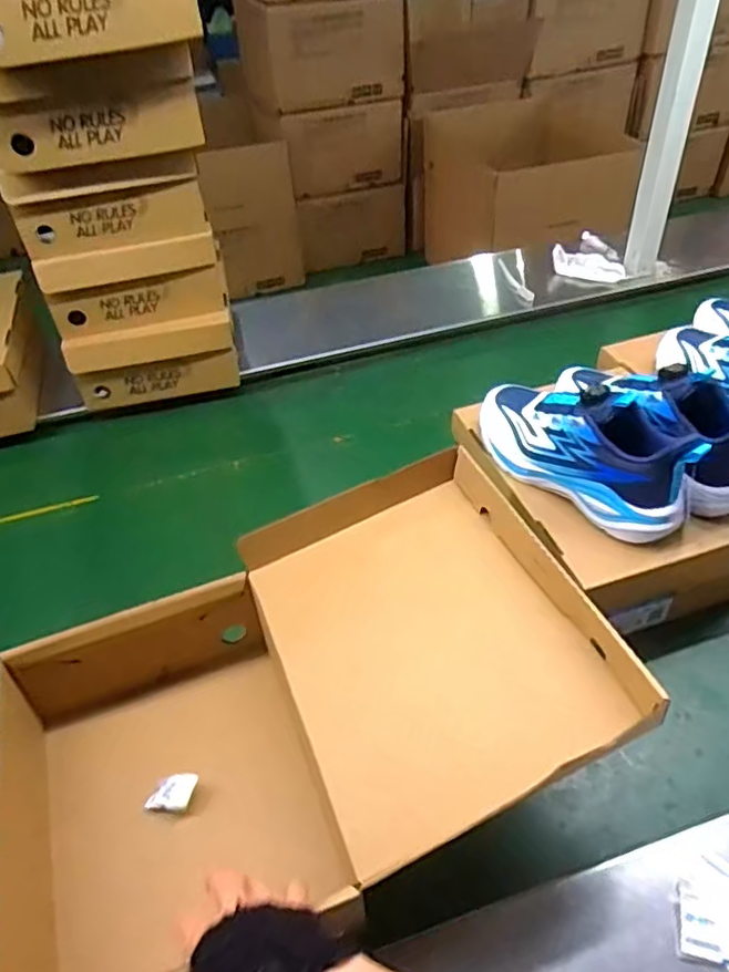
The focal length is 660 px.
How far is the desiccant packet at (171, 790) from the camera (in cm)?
59.0
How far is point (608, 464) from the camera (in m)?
0.63
